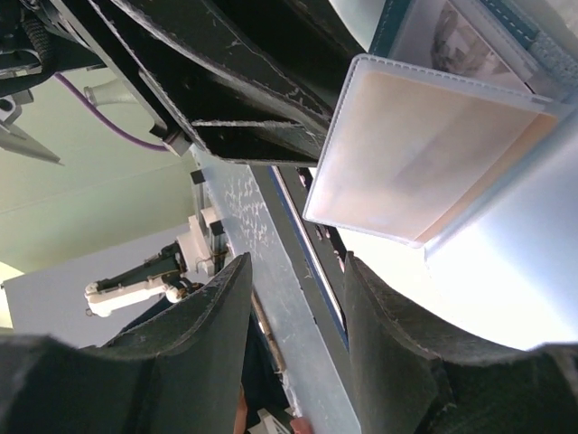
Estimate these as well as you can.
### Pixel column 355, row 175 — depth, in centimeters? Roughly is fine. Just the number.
13

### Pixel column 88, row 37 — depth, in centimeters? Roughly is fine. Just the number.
14

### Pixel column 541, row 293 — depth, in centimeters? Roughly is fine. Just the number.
12

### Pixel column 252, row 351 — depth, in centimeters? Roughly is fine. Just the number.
104

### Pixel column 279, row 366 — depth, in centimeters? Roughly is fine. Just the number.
66

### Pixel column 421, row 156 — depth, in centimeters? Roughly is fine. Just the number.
12

